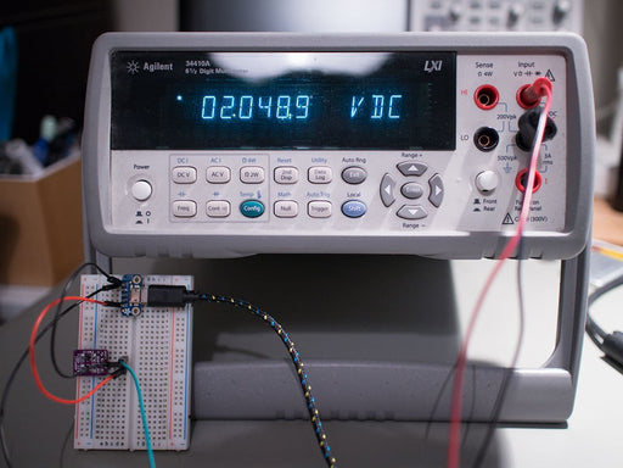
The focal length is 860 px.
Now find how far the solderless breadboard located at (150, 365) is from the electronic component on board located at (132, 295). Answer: About 3.5 cm apart.
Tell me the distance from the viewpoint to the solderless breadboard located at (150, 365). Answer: It's 42.1 cm away.
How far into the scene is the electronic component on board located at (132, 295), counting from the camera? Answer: Close to 42.0 cm.
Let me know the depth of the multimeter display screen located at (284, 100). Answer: Somewhere near 41.6 cm.
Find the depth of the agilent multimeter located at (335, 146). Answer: 41.7 cm or so.
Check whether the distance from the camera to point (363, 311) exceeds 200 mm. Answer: Yes.
